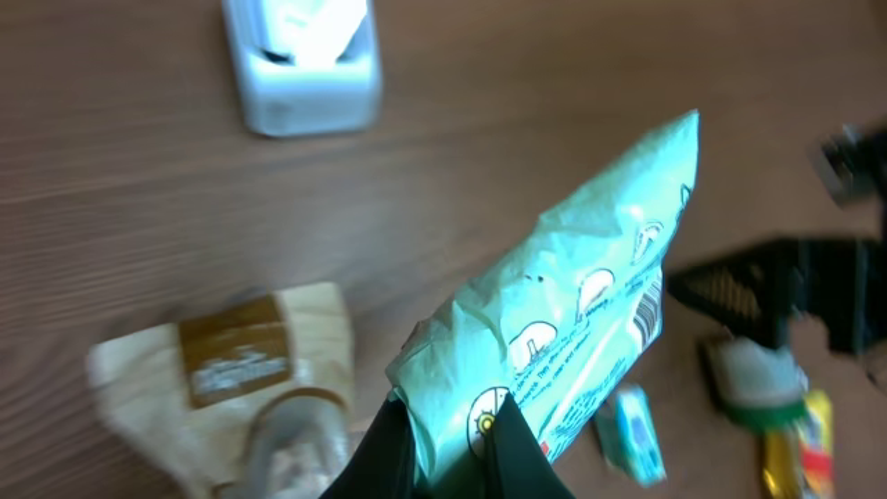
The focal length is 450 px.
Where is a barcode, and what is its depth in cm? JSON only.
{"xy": [652, 300], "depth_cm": 11.5}
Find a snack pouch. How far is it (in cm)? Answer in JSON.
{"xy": [543, 330], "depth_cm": 8.7}
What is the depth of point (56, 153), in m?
0.299
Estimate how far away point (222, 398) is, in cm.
27.7
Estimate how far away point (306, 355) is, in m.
0.313
